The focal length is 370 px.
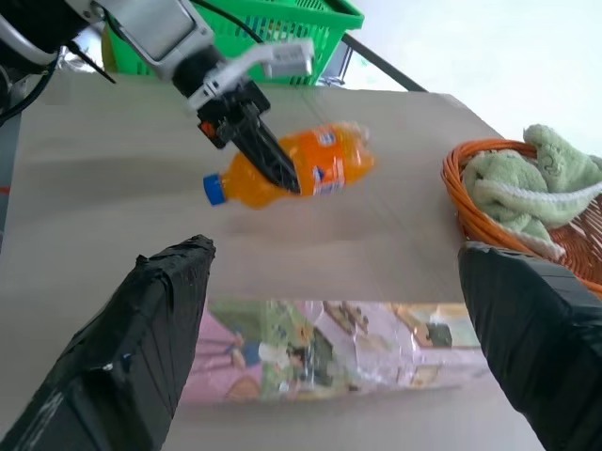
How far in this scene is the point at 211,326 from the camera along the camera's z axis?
22.4 centimetres

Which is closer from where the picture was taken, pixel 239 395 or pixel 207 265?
pixel 207 265

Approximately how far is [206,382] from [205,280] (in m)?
0.157

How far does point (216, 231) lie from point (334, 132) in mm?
142

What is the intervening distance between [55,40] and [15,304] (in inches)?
7.42

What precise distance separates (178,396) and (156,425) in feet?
0.034

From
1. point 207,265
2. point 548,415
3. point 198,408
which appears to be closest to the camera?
point 548,415

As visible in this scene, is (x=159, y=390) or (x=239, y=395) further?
(x=239, y=395)

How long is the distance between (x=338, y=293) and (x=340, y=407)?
0.329ft

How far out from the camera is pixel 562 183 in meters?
0.417

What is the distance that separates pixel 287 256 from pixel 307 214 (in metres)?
0.068

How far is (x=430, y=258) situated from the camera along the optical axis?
0.393 metres

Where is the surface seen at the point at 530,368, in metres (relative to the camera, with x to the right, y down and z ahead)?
(0.044, 0.027, 0.070)

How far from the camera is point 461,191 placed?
1.287 feet

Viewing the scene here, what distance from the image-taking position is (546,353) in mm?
65

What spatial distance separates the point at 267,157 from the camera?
0.304 m

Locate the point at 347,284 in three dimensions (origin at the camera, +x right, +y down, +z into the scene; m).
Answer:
(0.046, 0.053, 0.343)

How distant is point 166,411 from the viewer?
0.230 ft

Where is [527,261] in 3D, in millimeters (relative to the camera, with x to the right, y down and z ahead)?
(47, 7, 76)

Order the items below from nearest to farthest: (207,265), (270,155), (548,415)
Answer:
(548,415), (207,265), (270,155)

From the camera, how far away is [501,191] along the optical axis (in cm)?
39.3

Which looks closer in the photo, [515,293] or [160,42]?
[515,293]

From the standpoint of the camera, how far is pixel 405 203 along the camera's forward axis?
455mm
